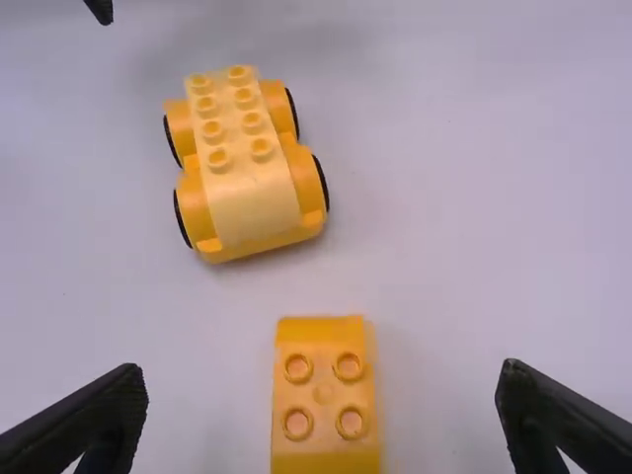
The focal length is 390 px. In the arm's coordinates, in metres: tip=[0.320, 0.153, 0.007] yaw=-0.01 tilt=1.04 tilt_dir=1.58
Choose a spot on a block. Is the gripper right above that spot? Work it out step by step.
Block: at (325, 396)
Spot straight below the gripper: (322, 402)
Gap right in the image: about 0.001 m
Gap up in the image: about 0.002 m
Image right, in the arm's axes = (cos(yaw), sin(yaw)) = (cos(-0.01), sin(-0.01)) = (1.000, -0.010)
Image up, in the arm's axes = (-sin(yaw), cos(yaw)) = (0.010, 1.000)
Move = gap right * image right + gap up * image up = 0.001 * (1.000, -0.010) + 0.002 * (0.010, 1.000) = (0.001, 0.002) m
Goal = tip + move = (0.320, 0.153) + (0.001, 0.002) = (0.321, 0.155) m
Distance to move = sqrt(0.001^2 + 0.002^2) = 0.002 m
Lined up (within 0.02 m)? 0.002 < 0.02, so yes
